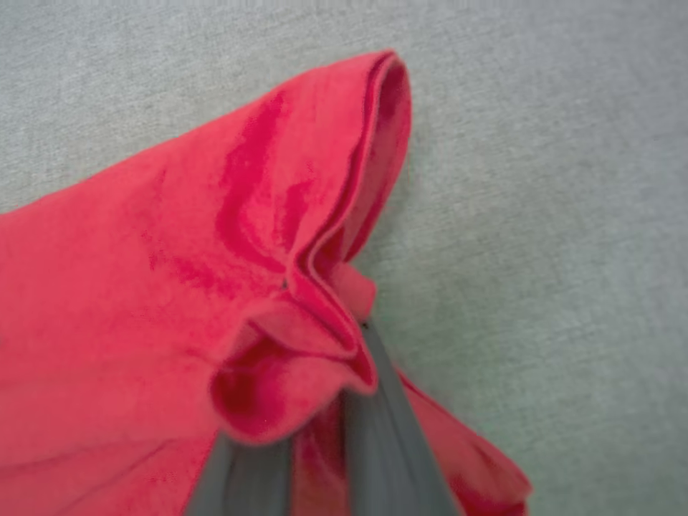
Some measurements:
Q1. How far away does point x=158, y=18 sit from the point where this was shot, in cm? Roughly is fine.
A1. It's about 16cm away.

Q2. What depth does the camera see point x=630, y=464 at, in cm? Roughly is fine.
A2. Estimated at 11cm.

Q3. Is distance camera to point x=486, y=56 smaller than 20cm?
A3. yep

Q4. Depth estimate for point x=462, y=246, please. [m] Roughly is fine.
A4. Around 0.12m.

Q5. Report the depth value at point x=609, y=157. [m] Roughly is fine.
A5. Estimated at 0.13m.

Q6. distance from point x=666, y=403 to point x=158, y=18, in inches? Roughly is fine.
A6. Approximately 10in.

